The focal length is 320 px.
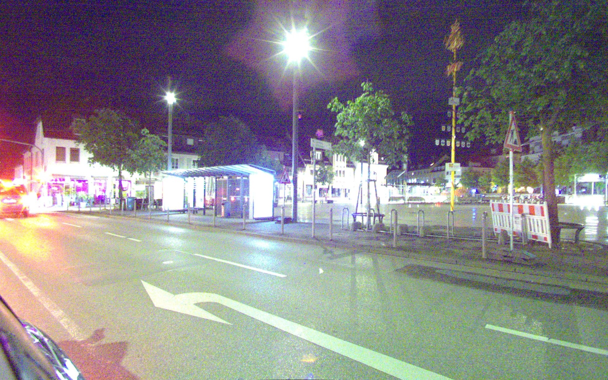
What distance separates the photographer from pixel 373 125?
12.2 metres

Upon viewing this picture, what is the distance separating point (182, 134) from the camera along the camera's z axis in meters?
41.6

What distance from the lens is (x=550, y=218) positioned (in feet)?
24.8

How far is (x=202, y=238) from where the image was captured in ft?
33.1

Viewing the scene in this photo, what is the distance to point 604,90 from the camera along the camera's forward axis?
7319mm

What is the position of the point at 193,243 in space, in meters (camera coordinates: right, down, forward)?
(-3.10, 1.54, 9.21)

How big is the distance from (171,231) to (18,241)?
14.7 ft

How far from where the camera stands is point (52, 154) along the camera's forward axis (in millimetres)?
32464

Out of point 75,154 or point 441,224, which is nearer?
point 441,224

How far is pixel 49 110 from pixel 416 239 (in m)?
40.9

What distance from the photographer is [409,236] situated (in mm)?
9753

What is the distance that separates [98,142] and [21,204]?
25.6 ft

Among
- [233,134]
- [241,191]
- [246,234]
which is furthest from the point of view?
[233,134]

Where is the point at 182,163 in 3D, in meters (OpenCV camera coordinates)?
(-15.06, -3.16, 40.62)

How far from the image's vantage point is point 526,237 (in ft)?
28.7

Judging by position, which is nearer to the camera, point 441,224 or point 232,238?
point 232,238

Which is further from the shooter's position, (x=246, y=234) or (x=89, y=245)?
(x=246, y=234)

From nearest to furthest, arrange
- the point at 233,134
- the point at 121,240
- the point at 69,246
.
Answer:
the point at 69,246 < the point at 121,240 < the point at 233,134

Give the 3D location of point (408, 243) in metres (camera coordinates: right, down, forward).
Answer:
(2.92, 1.44, 8.50)

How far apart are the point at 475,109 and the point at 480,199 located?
3749cm

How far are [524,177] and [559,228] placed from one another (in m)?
65.5

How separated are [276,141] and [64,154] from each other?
30.1 m

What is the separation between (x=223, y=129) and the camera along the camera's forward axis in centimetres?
3502
